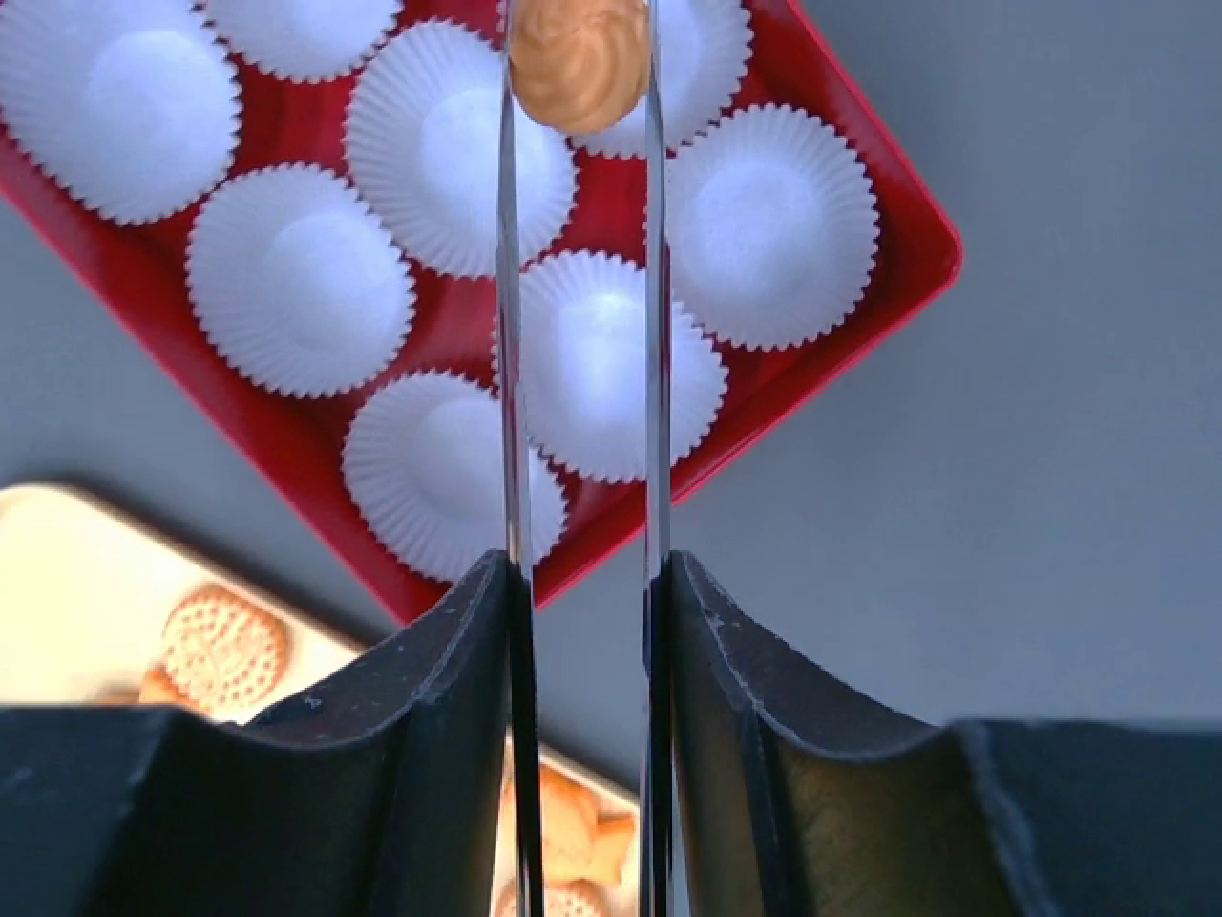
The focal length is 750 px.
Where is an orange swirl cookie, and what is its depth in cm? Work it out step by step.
Pixel: (579, 52)
Opposite edges: (512, 66), (648, 66)
Size in pixels = 648 - 512 = 136 px
True size ≈ 2.6 cm
Depth = focal length × true size / size in pixels = 750 × 2.6 / 136 = 14.3 cm
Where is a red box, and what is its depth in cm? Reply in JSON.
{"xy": [128, 266], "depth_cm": 23.3}
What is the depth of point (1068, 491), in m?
0.279
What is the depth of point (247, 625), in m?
0.282
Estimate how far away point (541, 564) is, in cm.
25.4
